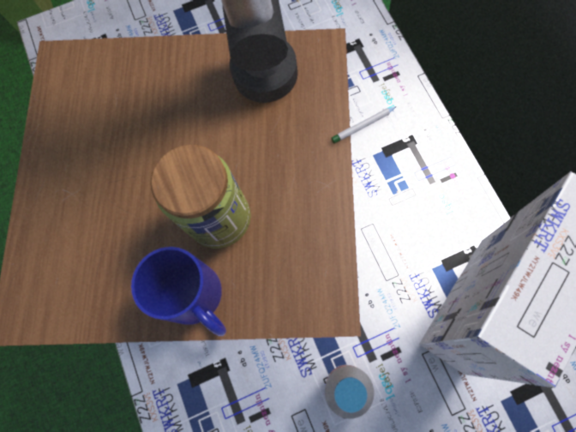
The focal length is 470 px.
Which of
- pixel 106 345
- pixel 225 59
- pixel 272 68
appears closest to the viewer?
pixel 272 68

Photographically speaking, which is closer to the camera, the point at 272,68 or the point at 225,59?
the point at 272,68

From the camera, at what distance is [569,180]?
353mm

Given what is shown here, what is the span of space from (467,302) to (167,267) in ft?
1.115

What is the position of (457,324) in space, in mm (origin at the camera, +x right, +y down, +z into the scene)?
(150, 96, 411)

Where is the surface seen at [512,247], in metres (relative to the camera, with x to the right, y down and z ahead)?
(0.190, 0.026, 0.389)

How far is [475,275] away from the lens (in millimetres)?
470

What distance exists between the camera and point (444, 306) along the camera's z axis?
535mm

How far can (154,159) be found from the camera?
0.643m

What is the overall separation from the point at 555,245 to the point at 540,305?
0.154 ft

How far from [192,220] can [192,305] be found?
8.9 centimetres

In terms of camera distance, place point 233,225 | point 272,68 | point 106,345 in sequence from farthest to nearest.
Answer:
point 106,345 → point 272,68 → point 233,225

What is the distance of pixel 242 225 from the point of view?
1.871ft

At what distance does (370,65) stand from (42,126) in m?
0.463

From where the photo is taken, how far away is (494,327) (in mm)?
327

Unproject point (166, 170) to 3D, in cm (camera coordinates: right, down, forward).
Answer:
(-12.1, -4.6, 48.1)

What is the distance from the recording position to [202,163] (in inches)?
18.87

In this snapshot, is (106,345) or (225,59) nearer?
(225,59)

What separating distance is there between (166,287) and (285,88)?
0.982 ft

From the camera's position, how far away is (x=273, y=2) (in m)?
0.553

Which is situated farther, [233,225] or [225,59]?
[225,59]

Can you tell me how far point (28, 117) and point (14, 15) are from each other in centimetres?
130.7

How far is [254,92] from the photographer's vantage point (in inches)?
24.63
